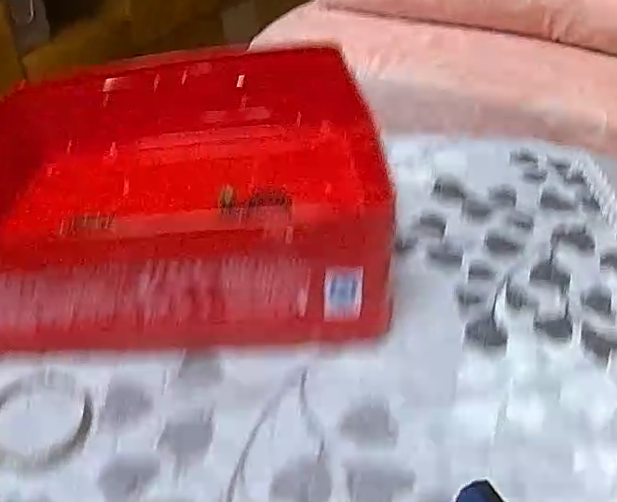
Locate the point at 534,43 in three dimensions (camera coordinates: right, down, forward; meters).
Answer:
(0.352, -0.324, 0.795)

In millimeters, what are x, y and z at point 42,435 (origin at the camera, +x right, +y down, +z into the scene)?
(-109, 74, 209)

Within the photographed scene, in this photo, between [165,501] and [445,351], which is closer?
[165,501]

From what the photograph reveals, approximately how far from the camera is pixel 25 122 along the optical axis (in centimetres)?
39.3

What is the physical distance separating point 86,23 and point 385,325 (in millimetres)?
2152

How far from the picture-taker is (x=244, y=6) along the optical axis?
284.1cm

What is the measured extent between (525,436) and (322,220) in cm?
11.4

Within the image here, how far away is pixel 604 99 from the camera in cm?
66.9

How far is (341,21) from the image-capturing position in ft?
2.827

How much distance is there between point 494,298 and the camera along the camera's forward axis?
0.883ft

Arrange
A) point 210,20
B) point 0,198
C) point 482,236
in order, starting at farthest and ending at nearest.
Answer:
point 210,20 > point 0,198 > point 482,236

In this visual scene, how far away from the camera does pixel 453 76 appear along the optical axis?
0.707 m

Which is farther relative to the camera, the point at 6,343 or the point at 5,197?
the point at 5,197

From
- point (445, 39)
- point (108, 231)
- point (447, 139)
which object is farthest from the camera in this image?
point (445, 39)

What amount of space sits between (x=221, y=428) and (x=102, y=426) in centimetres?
4.9

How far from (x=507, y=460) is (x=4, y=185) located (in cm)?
35.4

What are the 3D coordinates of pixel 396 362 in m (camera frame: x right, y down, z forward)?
(0.038, 0.046, 0.239)

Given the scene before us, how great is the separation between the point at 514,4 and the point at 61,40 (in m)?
1.608

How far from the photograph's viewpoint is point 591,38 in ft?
2.519

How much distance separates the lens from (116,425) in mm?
214

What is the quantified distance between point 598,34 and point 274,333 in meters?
0.792

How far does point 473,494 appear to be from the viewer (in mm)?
100

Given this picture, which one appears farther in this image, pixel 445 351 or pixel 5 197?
pixel 5 197
